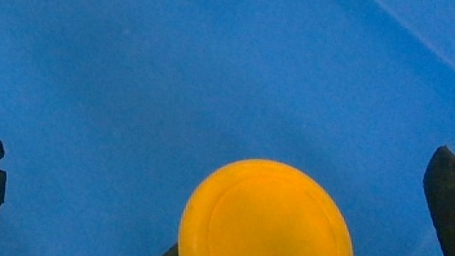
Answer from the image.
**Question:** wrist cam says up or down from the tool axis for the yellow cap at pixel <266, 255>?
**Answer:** down

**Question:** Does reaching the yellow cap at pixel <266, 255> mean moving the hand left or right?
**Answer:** right

